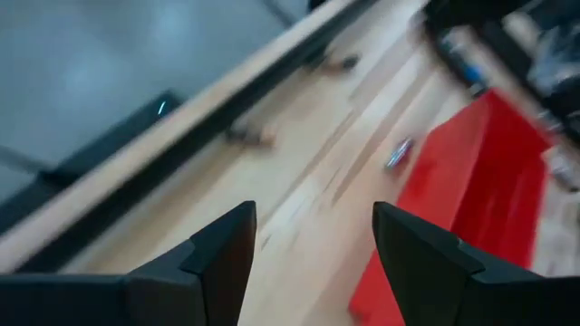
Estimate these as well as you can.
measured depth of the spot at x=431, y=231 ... 79 mm
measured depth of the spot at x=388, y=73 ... 415 mm
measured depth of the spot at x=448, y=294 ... 64 mm
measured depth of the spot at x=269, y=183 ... 303 mm
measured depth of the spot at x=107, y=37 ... 1145 mm
